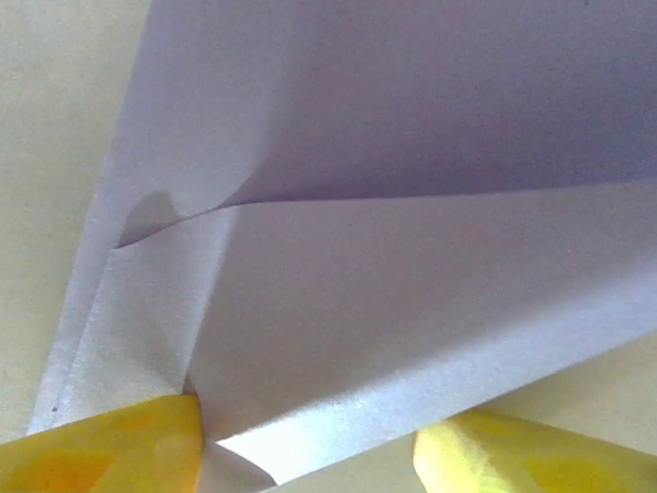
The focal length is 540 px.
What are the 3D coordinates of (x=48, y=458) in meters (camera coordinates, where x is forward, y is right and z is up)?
(0.071, -0.037, -0.028)

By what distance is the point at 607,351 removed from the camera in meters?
0.074

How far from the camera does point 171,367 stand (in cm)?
8.1

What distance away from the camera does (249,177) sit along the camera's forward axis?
6.4cm

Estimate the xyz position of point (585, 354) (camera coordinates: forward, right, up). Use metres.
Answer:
(0.074, 0.035, -0.014)

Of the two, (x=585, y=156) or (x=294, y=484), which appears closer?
(x=585, y=156)

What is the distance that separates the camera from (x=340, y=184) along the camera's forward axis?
64 millimetres

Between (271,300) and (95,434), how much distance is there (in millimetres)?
31

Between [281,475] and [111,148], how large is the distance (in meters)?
0.059

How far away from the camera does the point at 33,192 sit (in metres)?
0.065

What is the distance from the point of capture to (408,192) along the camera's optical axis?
0.213 ft

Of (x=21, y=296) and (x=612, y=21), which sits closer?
(x=612, y=21)

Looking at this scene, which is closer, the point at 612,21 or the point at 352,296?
the point at 612,21

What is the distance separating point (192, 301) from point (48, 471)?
0.029m

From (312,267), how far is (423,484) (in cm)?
4.5

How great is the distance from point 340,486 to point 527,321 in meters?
0.045

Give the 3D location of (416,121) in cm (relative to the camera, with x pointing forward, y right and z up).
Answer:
(6.0, 1.0, 1.4)

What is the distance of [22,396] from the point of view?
0.085 meters

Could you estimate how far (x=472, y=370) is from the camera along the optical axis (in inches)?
2.97

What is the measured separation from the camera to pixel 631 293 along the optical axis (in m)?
0.068
